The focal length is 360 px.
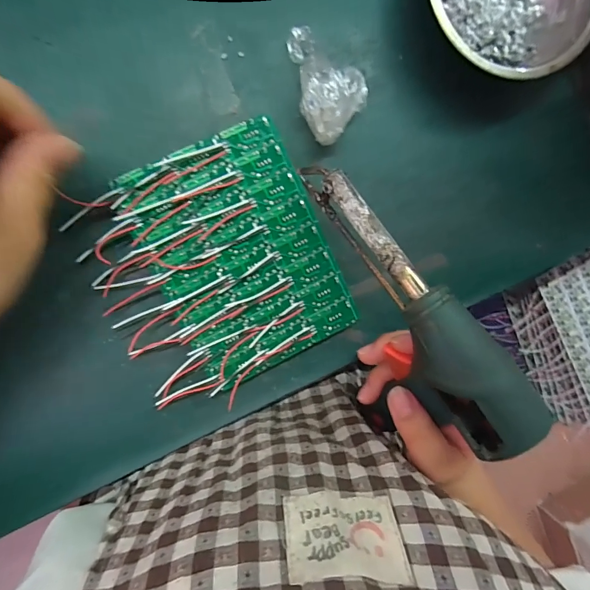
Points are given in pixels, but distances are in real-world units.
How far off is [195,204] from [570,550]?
1755mm

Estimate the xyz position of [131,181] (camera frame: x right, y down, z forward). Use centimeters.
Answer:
(-10.1, -7.0, 22.5)

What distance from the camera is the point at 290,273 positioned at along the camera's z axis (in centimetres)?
24.8

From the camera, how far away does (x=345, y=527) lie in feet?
0.584

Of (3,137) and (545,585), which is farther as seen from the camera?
(545,585)

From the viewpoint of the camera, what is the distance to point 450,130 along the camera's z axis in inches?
11.09

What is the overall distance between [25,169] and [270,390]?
193mm

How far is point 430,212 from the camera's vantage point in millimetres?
288

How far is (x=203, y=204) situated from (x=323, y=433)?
17.5cm

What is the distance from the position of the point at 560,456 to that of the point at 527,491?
253 mm

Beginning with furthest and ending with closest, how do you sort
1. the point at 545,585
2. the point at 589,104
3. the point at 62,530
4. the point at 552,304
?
1. the point at 552,304
2. the point at 589,104
3. the point at 62,530
4. the point at 545,585

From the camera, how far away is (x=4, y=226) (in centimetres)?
15.5

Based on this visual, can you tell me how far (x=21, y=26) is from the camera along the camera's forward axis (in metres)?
0.218

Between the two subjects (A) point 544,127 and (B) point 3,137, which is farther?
(A) point 544,127

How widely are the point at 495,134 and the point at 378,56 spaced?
0.364ft

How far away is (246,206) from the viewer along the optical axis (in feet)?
0.781

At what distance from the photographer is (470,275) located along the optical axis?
29.0 cm

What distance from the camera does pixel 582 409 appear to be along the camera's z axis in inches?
24.16

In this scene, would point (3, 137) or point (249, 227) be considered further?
point (249, 227)

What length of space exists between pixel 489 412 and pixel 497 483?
213.5cm

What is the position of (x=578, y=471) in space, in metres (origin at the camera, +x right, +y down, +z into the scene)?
(1.266, 0.788, 1.622)

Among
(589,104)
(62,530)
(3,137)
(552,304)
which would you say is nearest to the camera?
(3,137)

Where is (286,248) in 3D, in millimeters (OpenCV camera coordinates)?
(-6, -31, 246)
